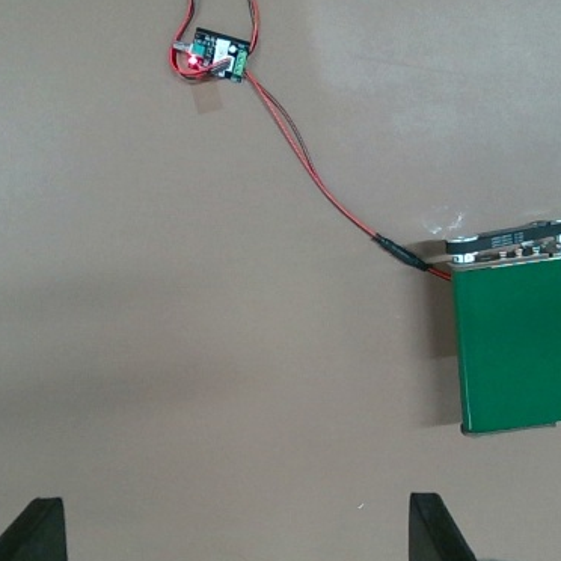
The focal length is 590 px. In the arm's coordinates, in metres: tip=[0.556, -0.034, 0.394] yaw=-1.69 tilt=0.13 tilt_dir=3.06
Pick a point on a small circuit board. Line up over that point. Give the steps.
Small circuit board: pixel (213, 55)
Going straight down, the gripper lands at: (265, 264)
Offset right in the picture ≈ -0.042 m
Offset up in the picture ≈ 0.187 m
Picture right, in the arm's axes = (cos(yaw), sin(yaw)) = (cos(-1.69), sin(-1.69)) = (-0.119, -0.993)
Picture up, in the arm's axes = (-sin(yaw), cos(yaw)) = (0.993, -0.119)
Move = offset right × picture right + offset up × picture up = -0.042 × (-0.119, -0.993) + 0.187 × (0.993, -0.119) = (0.191, 0.019) m
Target = tip + move = (0.556, -0.034) + (0.191, 0.019) = (0.747, -0.015) m
Distance to move = √(0.191² + 0.019²) = 0.192 m
Lined up already (within 0.02 m)? 0.192 ≥ 0.02, so no
